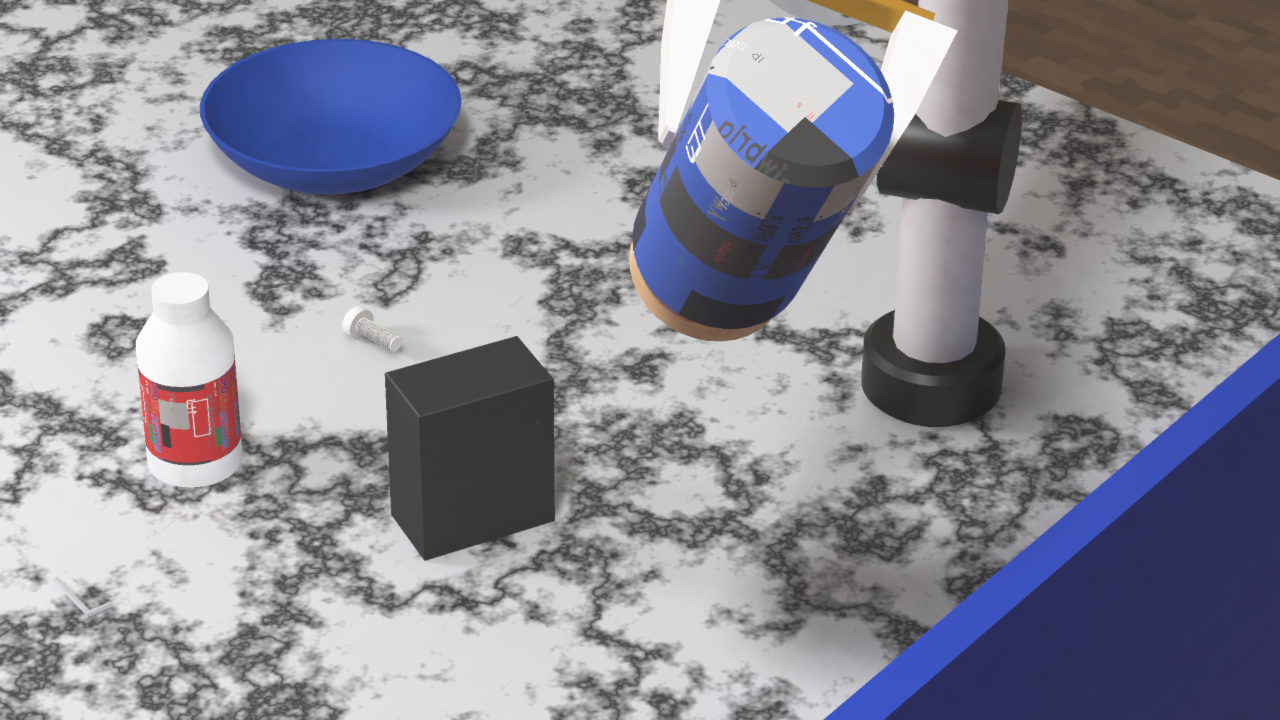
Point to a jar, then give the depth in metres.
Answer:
[758,177], 1.182 metres

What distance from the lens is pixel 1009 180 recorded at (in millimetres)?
1703

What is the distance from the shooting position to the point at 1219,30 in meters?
3.40

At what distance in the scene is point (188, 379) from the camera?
1.67 meters

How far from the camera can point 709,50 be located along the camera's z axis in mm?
2106

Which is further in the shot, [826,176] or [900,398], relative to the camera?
[900,398]

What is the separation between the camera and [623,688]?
157.6cm

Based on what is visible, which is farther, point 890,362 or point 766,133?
point 890,362

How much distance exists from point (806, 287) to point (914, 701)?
534 millimetres

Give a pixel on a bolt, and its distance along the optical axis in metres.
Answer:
(366, 327), 1.813 metres

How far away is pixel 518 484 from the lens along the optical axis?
5.442 ft

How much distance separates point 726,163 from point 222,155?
0.86 metres

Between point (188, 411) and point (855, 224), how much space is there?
465 millimetres

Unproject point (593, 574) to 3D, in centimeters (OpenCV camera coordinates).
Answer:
(-2.4, 11.3, 165.0)

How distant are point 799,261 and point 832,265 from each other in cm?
65.2

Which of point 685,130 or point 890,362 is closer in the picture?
point 685,130

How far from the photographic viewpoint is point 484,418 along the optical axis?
5.326 feet

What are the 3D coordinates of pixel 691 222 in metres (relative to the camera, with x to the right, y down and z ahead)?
(0.020, -0.054, 1.232)

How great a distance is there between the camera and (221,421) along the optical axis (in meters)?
1.69
